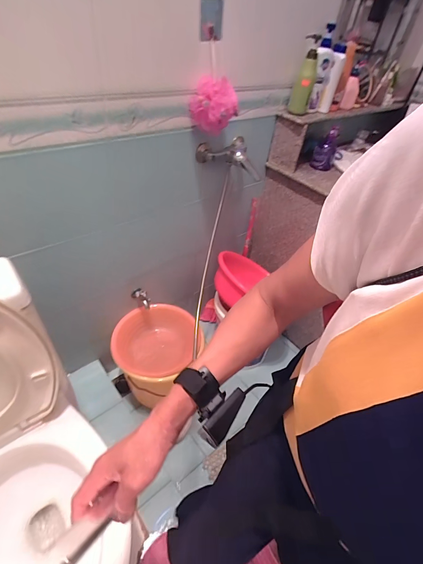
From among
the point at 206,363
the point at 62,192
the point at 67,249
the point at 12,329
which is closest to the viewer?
the point at 206,363

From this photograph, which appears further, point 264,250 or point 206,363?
point 264,250

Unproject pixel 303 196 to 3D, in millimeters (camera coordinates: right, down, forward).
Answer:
(351, -328, 1140)

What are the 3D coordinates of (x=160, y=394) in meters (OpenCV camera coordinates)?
(-0.190, 0.414, 1.099)

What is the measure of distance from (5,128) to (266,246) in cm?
105.7

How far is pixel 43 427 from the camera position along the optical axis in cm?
68.0

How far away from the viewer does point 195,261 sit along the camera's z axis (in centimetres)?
136.6

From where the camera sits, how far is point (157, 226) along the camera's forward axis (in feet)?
3.700

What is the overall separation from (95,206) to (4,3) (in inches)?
19.76

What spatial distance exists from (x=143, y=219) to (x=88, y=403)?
75.6cm

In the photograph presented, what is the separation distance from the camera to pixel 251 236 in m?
1.368

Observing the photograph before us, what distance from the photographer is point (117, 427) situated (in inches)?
44.50

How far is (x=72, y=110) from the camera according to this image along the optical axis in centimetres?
67.7

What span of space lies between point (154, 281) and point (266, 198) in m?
0.620

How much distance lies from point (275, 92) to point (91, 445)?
1.196 meters

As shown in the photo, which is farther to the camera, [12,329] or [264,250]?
[264,250]

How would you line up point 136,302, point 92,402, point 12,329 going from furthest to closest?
point 136,302 > point 92,402 > point 12,329

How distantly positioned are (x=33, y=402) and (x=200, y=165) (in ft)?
2.636

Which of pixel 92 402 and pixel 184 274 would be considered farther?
pixel 184 274

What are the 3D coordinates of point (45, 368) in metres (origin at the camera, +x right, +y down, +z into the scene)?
(-0.343, 0.178, 0.614)

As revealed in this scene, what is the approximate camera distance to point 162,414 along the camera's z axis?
1.073 feet

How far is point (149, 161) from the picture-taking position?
0.893 meters

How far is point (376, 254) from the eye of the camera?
225 millimetres
